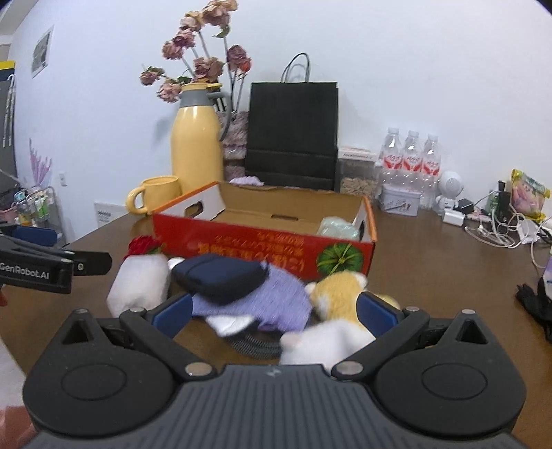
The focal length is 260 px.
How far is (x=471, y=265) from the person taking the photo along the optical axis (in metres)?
0.380

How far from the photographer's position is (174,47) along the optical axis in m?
0.579

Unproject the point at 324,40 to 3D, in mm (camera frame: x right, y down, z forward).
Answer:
(152, -587, 626)

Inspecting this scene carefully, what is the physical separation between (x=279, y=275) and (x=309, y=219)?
0.279 metres

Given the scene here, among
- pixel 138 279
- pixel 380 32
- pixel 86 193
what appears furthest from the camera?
pixel 86 193

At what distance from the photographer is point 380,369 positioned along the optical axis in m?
0.057

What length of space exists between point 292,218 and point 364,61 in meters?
0.538

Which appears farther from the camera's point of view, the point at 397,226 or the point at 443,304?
the point at 397,226

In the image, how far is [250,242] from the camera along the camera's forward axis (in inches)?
13.38

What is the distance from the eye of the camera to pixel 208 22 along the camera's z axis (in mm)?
443

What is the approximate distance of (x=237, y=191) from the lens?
569mm

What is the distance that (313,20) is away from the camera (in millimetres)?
607

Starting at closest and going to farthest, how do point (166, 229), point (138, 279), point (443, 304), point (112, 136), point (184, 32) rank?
1. point (138, 279)
2. point (443, 304)
3. point (166, 229)
4. point (184, 32)
5. point (112, 136)

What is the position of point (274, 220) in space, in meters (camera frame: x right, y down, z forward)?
(-0.002, -0.022, 0.548)

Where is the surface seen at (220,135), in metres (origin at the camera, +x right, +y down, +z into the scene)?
(-0.136, -0.238, 0.602)

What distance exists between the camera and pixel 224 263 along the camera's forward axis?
27.8 cm

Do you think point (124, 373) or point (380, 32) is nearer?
point (124, 373)

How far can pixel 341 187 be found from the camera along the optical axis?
2.215 ft

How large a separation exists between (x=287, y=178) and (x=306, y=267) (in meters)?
0.431

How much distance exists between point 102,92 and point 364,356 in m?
1.419

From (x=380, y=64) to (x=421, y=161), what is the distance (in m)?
0.321

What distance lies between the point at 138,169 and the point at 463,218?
4.018 ft

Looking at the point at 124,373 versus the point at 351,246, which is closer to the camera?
the point at 124,373
